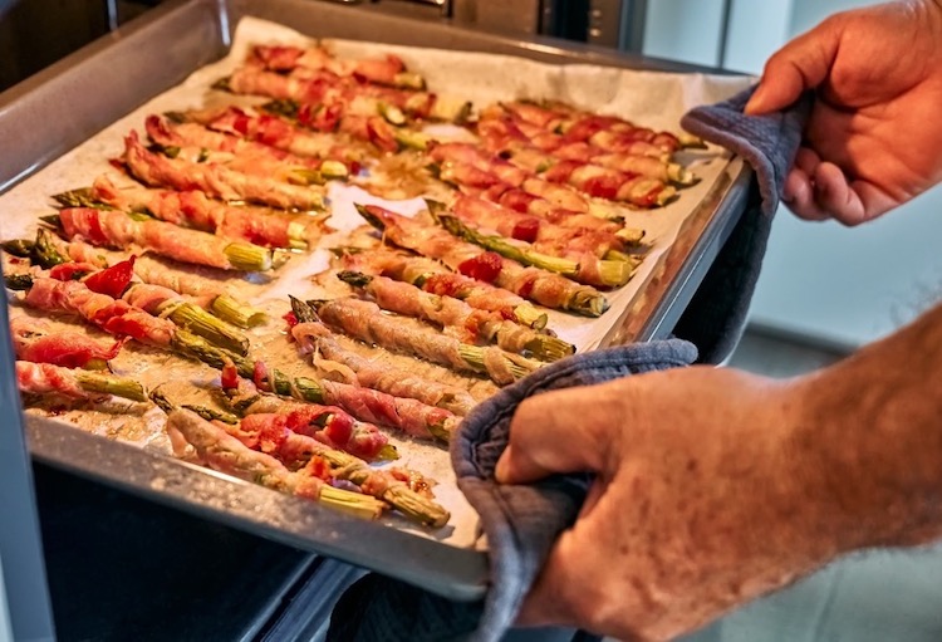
Point (260, 302) closer than the green asparagus stalk at pixel (353, 475)?
(A) No
(B) Yes
(A) No
Estimate depth: the gray kitchen towel at pixel (751, 229).
(A) 465.1 centimeters
(B) 224.1 centimeters
(C) 965.3 centimeters
(D) 108.0 centimeters
(D) 108.0 centimeters
How much is the distance from the green asparagus stalk at pixel (353, 475) to the bacon wrapped asparagus spear at pixel (329, 392)?
(A) 7.2 centimeters
(B) 13.4 centimeters
(A) 7.2 centimeters
Distance of the gray kitchen towel at pixel (751, 229) relative to point (319, 168)?
(A) 26.1 centimeters
(B) 16.4 centimeters
(C) 41.6 centimeters
(A) 26.1 centimeters
between the bacon wrapped asparagus spear at pixel (329, 392) and point (685, 84) which is further from camera
(A) point (685, 84)
(B) the bacon wrapped asparagus spear at pixel (329, 392)
(A) point (685, 84)
